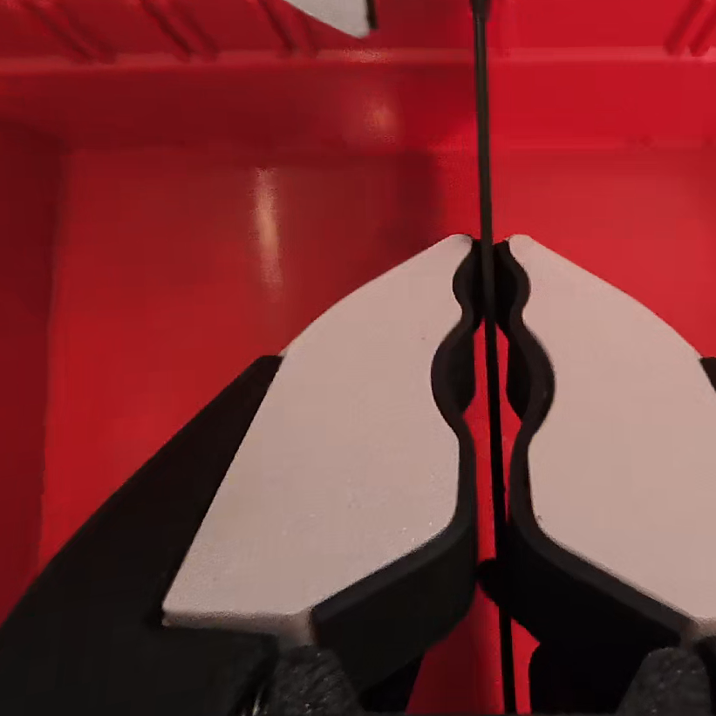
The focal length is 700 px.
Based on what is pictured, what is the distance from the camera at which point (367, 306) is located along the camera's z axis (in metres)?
0.107

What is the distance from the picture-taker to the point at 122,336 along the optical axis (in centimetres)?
22.4

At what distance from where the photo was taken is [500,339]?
196mm

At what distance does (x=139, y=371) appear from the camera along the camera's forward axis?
0.734 ft

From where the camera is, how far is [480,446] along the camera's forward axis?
20.7 centimetres

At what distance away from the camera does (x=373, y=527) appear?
0.075m

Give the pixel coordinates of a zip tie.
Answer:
[480,104]

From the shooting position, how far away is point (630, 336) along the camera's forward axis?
0.309 feet
